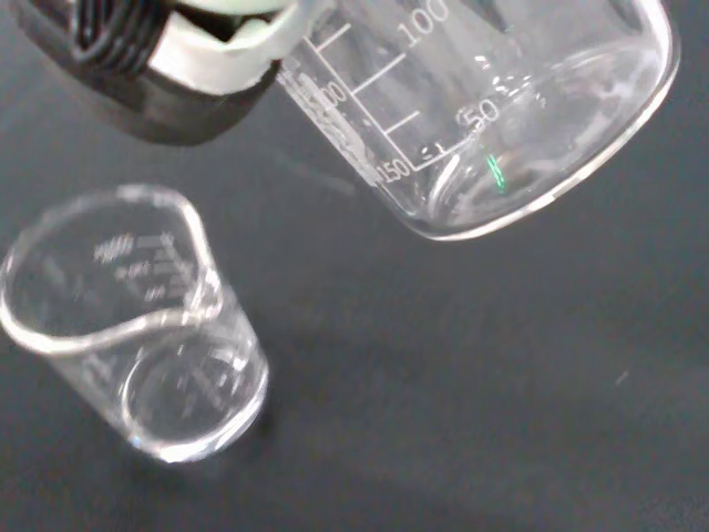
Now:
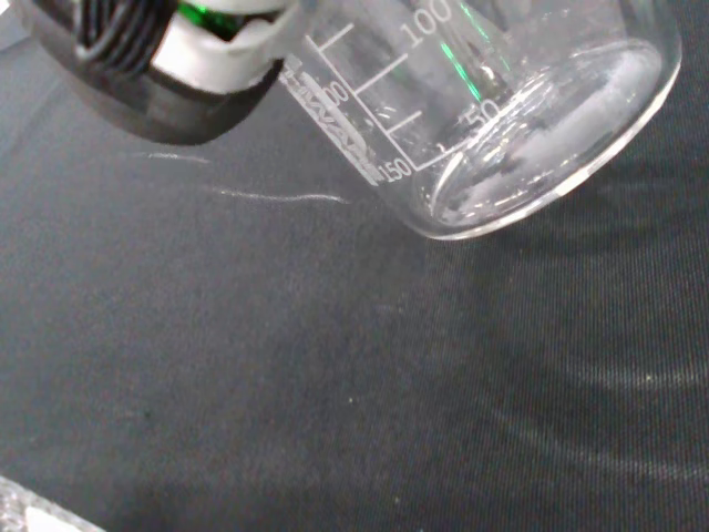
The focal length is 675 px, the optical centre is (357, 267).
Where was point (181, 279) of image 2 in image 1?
[255, 201]
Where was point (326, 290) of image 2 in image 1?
[345, 238]
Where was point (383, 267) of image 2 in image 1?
[378, 236]
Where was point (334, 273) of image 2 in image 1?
[350, 230]
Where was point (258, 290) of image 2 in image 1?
[305, 225]
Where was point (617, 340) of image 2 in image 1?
[475, 304]
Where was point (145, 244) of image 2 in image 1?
[228, 168]
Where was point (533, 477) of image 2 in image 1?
[426, 347]
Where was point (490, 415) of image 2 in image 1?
[415, 320]
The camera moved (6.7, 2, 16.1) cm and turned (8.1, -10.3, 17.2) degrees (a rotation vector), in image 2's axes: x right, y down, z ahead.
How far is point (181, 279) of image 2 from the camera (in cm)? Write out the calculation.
Match in image 1: (255, 201)
Lens distortion: small
Without the rotation = (255, 201) rotated by (-8.1, 10.3, -17.2) degrees = (375, 310)
Parallax in x = 375 - 181 = 194 px
Pixels from centre = 375 - 357 = 18 px
Depth = (focal length * move right - pixels from centre * move ahead) / parallax = (675 * 6.7 - 18 * 16.1) / 194 = (4522.5 - 289.8) / 194 = 4232.7 / 194 = 21.8 cm
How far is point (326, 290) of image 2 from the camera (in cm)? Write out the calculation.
Match in image 1: (345, 238)
Lens distortion: small
Without the rotation = (345, 238) rotated by (-8.1, 10.3, -17.2) degrees = (472, 319)
Parallax in x = 472 - 326 = 146 px
Pixels from centre = 472 - 357 = 115 px
Depth = (focal length * move right - pixels from centre * move ahead) / parallax = (675 * 6.7 - 115 * 16.1) / 146 = (4522.5 - 1851.5) / 146 = 2671 / 146 = 18.3 cm
